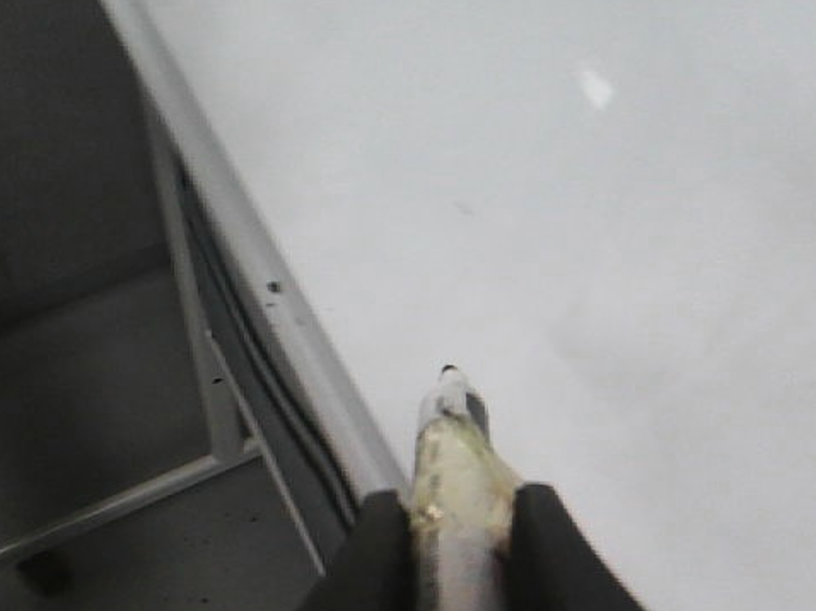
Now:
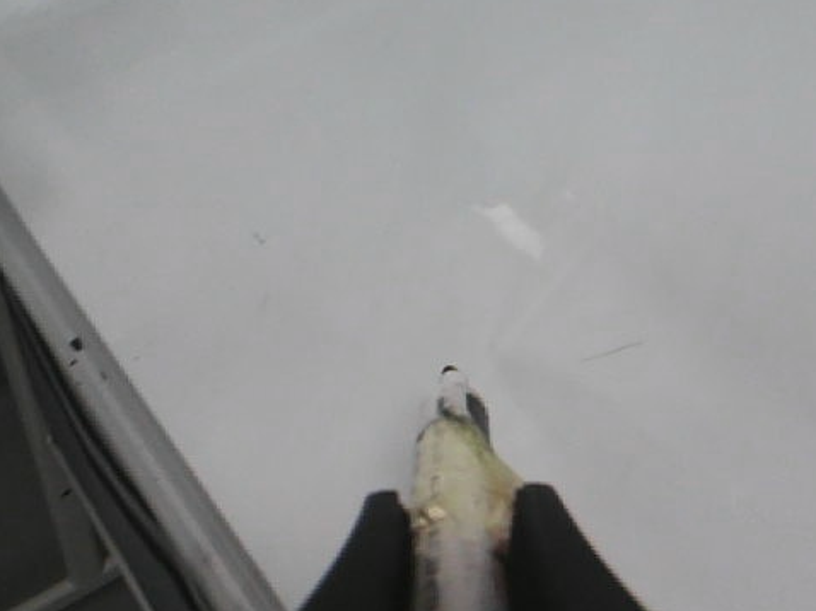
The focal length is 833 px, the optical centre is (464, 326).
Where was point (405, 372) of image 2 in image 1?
[602, 371]
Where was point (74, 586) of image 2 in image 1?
[217, 461]
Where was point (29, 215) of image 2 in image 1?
[235, 153]
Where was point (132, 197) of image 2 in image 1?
[336, 150]
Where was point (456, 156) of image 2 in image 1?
[684, 154]
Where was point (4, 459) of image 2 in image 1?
[161, 336]
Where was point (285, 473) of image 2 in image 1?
hidden
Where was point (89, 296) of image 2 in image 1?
[289, 242]
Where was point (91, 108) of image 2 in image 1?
[301, 52]
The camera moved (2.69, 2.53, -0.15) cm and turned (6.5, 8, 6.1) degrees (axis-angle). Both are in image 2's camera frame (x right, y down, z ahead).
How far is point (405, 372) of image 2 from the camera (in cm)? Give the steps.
In image 1: (602, 371)
Lens distortion: small
Without the rotation = (602, 371) rotated by (-6.5, -8, -6.1) degrees = (494, 457)
Shift in x = 494 - 405 = 89 px
Pixels from centre = 494 - 464 = 30 px
Depth = (focal length * move right - pixels from centre * move ahead) / shift = (833 * 2.69 - 30 * (-0.15)) / 89 = (2240.77 - (-4.5)) / 89 = 2245.27 / 89 = 25.2 cm
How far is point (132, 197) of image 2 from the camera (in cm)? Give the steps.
In image 1: (336, 150)
Lens distortion: small
Without the rotation = (336, 150) rotated by (-6.5, -8, -6.1) degrees = (203, 264)
Shift in x = 203 - 132 = 71 px
Pixels from centre = 203 - 464 = -261 px
Depth = (focal length * move right - pixels from centre * move ahead) / shift = (833 * 2.69 - (-261) * (-0.15)) / 71 = (2240.77 - 39.15) / 71 = 2201.62 / 71 = 31.0 cm
